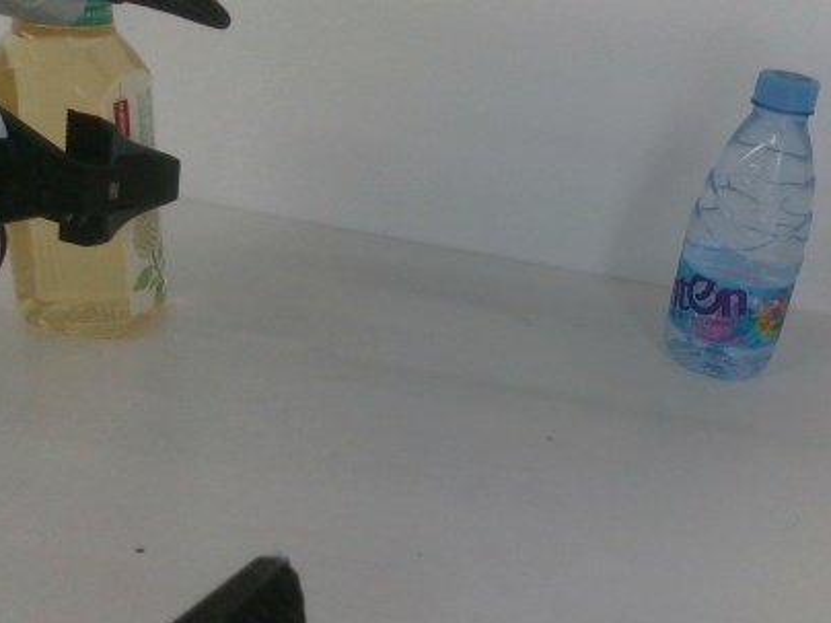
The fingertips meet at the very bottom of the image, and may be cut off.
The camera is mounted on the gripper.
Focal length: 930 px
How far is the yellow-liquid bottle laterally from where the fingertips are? I'd say 218mm to the left.
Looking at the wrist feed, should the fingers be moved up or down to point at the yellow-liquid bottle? Go up.
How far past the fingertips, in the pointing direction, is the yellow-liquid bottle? About 331mm along the axis.
